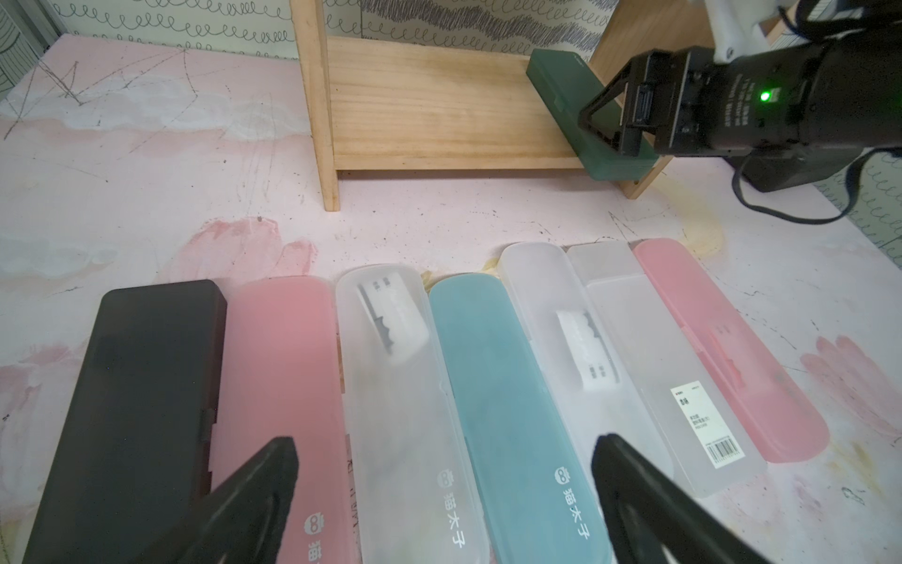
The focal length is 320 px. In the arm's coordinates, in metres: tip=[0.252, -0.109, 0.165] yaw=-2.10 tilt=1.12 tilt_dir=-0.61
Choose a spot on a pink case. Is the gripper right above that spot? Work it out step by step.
Pink case: pixel (279, 365)
Going straight down, the gripper lands at: (411, 491)
Gap right in the picture ≈ -0.097 m
Gap up in the picture ≈ 0.069 m
Picture right, in the arm's axes = (cos(yaw), sin(yaw)) = (cos(-2.10), sin(-2.10)) = (-0.505, -0.863)
Picture up, in the arm's axes = (-sin(yaw), cos(yaw)) = (0.863, -0.505)
Move = gap right × picture right + gap up × picture up = -0.097 × (-0.505, -0.863) + 0.069 × (0.863, -0.505) = (0.109, 0.049) m
Target = tip + move = (0.252, -0.109) + (0.109, 0.049) = (0.361, -0.060) m
Distance to move = √(0.109² + 0.049²) = 0.120 m
Lined up (within 0.02 m)? 0.120 ≥ 0.02, so no
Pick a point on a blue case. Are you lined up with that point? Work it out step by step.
Blue case: pixel (493, 390)
Going straight down, the gripper lands at: (411, 491)
Gap right in the picture ≈ 0.061 m
Gap up in the picture ≈ 0.062 m
Picture right, in the arm's axes = (cos(yaw), sin(yaw)) = (cos(-2.10), sin(-2.10)) = (-0.505, -0.863)
Picture up, in the arm's axes = (-sin(yaw), cos(yaw)) = (0.863, -0.505)
Move = gap right × picture right + gap up × picture up = 0.061 × (-0.505, -0.863) + 0.062 × (0.863, -0.505) = (0.023, -0.084) m
Target = tip + move = (0.252, -0.109) + (0.023, -0.084) = (0.275, -0.193) m
Distance to move = √(0.023² + (-0.084)²) = 0.087 m
Lined up (within 0.02 m)? 0.087 ≥ 0.02, so no
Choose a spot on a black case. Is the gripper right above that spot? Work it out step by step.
Black case: pixel (147, 390)
Going straight down, the gripper lands at: (411, 491)
Gap right in the picture ≈ -0.168 m
Gap up in the picture ≈ 0.047 m
Picture right, in the arm's axes = (cos(yaw), sin(yaw)) = (cos(-2.10), sin(-2.10)) = (-0.505, -0.863)
Picture up, in the arm's axes = (-sin(yaw), cos(yaw)) = (0.863, -0.505)
Move = gap right × picture right + gap up × picture up = -0.168 × (-0.505, -0.863) + 0.047 × (0.863, -0.505) = (0.125, 0.121) m
Target = tip + move = (0.252, -0.109) + (0.125, 0.121) = (0.377, 0.012) m
Distance to move = √(0.125² + 0.121²) = 0.174 m
Lined up (within 0.02 m)? 0.174 ≥ 0.02, so no
